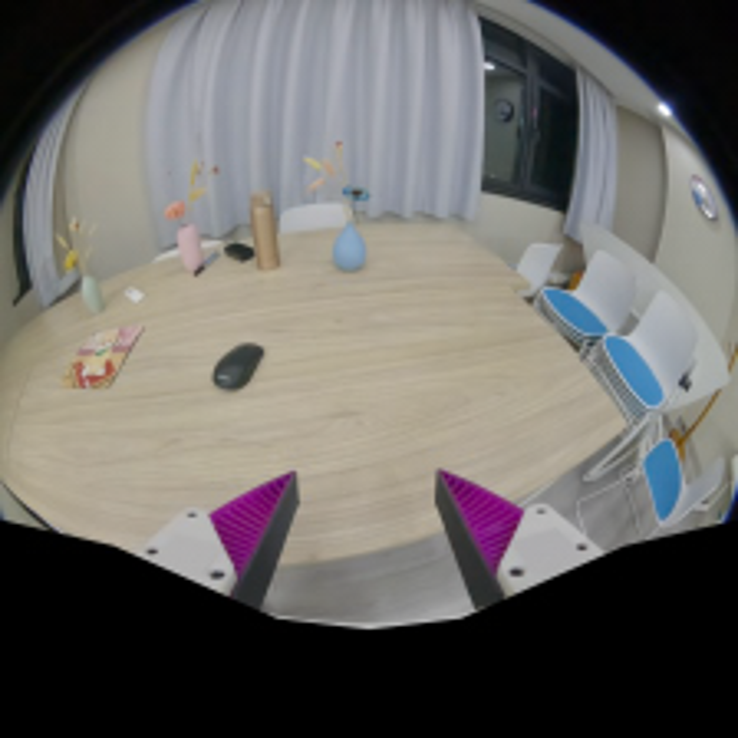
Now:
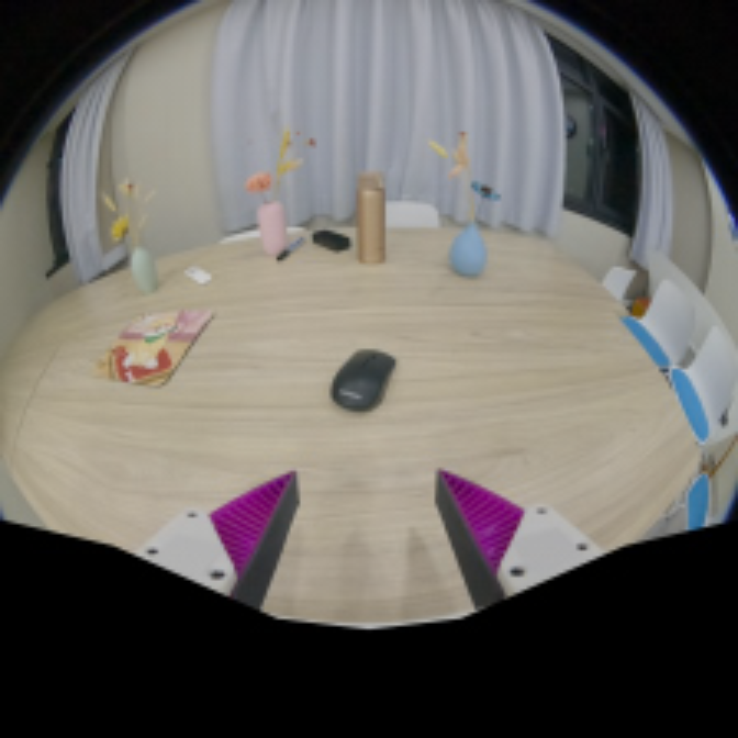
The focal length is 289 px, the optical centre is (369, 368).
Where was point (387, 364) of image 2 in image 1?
[255, 352]
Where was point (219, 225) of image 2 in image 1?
[155, 242]
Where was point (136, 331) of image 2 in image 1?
[89, 347]
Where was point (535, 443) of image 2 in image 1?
[372, 406]
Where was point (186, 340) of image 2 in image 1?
[124, 351]
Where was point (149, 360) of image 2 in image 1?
[99, 369]
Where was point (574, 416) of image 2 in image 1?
[422, 383]
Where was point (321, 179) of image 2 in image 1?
[241, 191]
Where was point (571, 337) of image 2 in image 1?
[442, 314]
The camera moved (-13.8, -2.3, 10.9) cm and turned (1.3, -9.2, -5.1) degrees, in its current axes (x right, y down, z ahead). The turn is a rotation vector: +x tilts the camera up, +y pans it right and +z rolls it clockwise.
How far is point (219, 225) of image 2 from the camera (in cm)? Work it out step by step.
In image 1: (155, 242)
Lens distortion: too large to triangulate
Depth by eye ≈ 113.7 cm
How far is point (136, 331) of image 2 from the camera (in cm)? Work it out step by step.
In image 1: (89, 347)
Lens distortion: too large to triangulate
Depth by eye ≈ 46.3 cm
